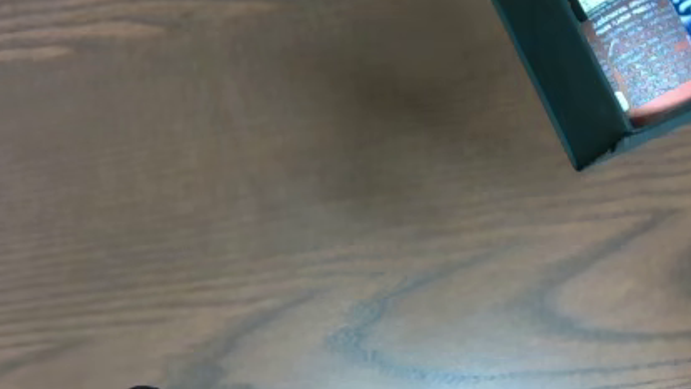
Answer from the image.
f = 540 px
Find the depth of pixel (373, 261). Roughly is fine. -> 13 in.
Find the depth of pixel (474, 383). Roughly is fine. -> 12 in.
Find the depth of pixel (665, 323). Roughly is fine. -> 12 in.
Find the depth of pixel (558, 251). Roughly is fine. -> 12 in.
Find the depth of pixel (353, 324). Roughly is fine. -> 13 in.
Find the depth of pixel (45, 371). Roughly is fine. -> 13 in.
